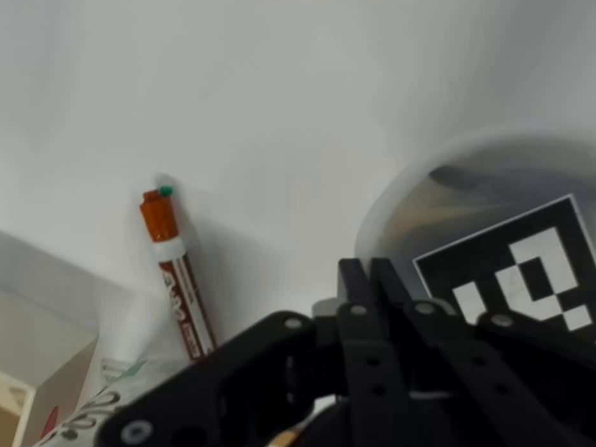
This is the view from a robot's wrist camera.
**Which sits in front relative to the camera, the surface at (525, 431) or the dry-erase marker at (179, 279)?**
The nearer one is the surface at (525, 431).

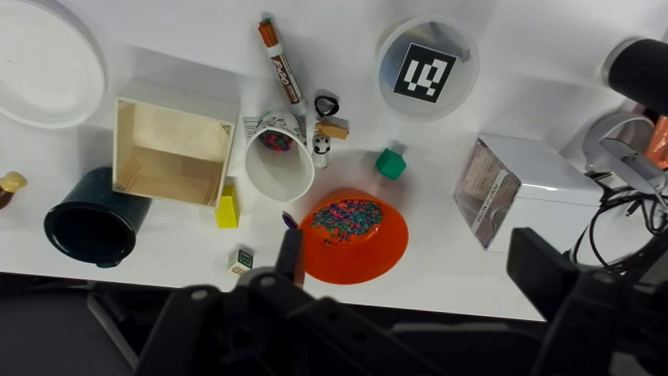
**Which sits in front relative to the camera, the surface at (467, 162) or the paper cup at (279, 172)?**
The nearer one is the paper cup at (279, 172).

